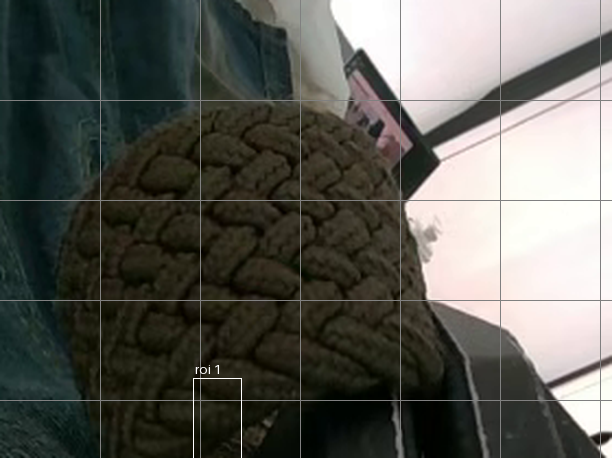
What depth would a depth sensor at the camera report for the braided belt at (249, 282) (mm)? ~75 mm
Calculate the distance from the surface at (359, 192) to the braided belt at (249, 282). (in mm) ~16 mm
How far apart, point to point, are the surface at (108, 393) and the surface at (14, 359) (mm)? ~101 mm
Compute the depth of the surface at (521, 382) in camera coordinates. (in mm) ~75 mm
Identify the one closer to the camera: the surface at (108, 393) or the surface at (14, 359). the surface at (108, 393)
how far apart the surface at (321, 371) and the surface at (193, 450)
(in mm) ~13 mm
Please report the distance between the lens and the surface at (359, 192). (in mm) ~85 mm
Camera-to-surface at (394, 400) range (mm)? ~74 mm
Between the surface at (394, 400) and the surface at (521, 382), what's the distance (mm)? ~12 mm
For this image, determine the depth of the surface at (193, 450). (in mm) ~73 mm
